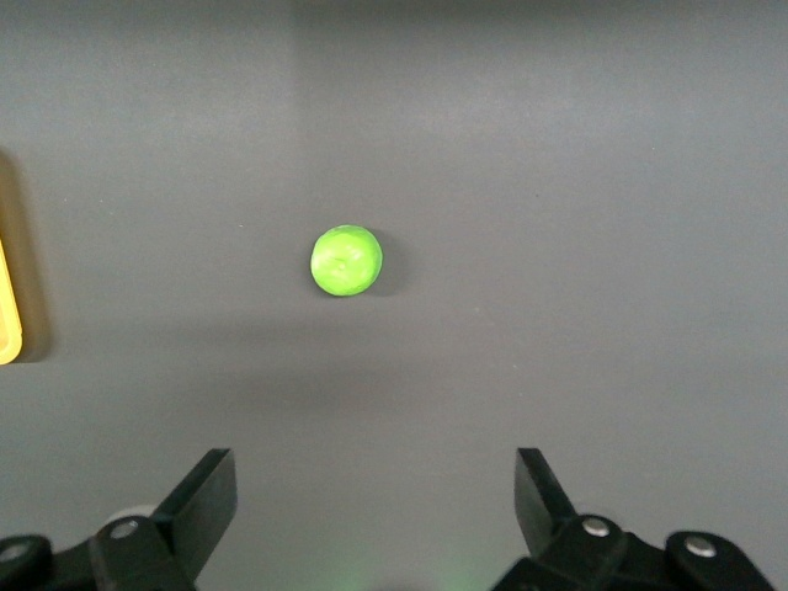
est. distance the tray at (6, 320) to the apple at (346, 260) - 42 centimetres
width (the apple) - 8 centimetres
the tray distance from viewpoint - 56 centimetres
camera depth of the apple - 49 centimetres
